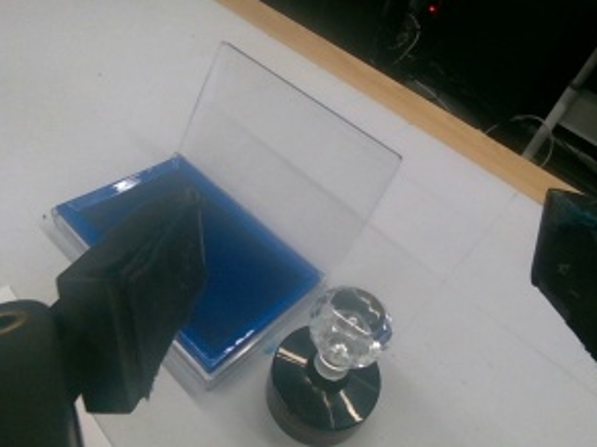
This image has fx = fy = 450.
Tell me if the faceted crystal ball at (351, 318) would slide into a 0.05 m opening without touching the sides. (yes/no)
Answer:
yes
